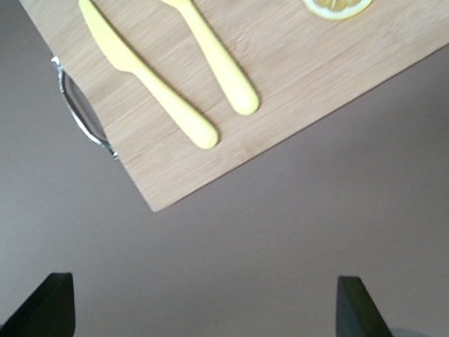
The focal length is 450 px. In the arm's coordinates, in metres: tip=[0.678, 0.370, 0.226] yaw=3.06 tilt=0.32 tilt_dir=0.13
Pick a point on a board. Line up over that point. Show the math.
Board: at (271, 16)
Where the gripper would land: (307, 146)
Gap right in the picture ≈ -0.027 m
Gap up in the picture ≈ 0.106 m
Picture right, in the arm's axes = (cos(yaw), sin(yaw)) = (cos(3.06), sin(3.06)) = (-0.997, 0.082)
Picture up, in the arm's axes = (-sin(yaw), cos(yaw)) = (-0.082, -0.997)
Move = gap right × picture right + gap up × picture up = -0.027 × (-0.997, 0.082) + 0.106 × (-0.082, -0.997) = (0.018, -0.108) m
New position = tip + move = (0.678, 0.370) + (0.018, -0.108) = (0.696, 0.262) m
Distance to move = √(0.018² + (-0.108)²) = 0.109 m
Lined up already (within 0.02 m)? 0.109 ≥ 0.02, so no
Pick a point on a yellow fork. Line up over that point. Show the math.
Yellow fork: at (203, 41)
Where the gripper would land: (307, 146)
Gap right in the picture ≈ -0.082 m
Gap up in the picture ≈ 0.088 m
Picture right, in the arm's axes = (cos(yaw), sin(yaw)) = (cos(3.06), sin(3.06)) = (-0.997, 0.082)
Picture up, in the arm's axes = (-sin(yaw), cos(yaw)) = (-0.082, -0.997)
Move = gap right × picture right + gap up × picture up = -0.082 × (-0.997, 0.082) + 0.088 × (-0.082, -0.997) = (0.075, -0.094) m
New position = tip + move = (0.678, 0.370) + (0.075, -0.094) = (0.753, 0.276) m
Distance to move = √(0.075² + (-0.094)²) = 0.120 m
Lined up already (within 0.02 m)? 0.120 ≥ 0.02, so no
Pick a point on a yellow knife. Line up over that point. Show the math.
Yellow knife: at (146, 72)
Where the gripper would land: (307, 146)
Gap right in the picture ≈ -0.135 m
Gap up in the picture ≈ 0.062 m
Picture right, in the arm's axes = (cos(yaw), sin(yaw)) = (cos(3.06), sin(3.06)) = (-0.997, 0.082)
Picture up, in the arm's axes = (-sin(yaw), cos(yaw)) = (-0.082, -0.997)
Move = gap right × picture right + gap up × picture up = -0.135 × (-0.997, 0.082) + 0.062 × (-0.082, -0.997) = (0.130, -0.073) m
New position = tip + move = (0.678, 0.370) + (0.130, -0.073) = (0.808, 0.297) m
Distance to move = √(0.130² + (-0.073)²) = 0.149 m
Lined up already (within 0.02 m)? 0.149 ≥ 0.02, so no
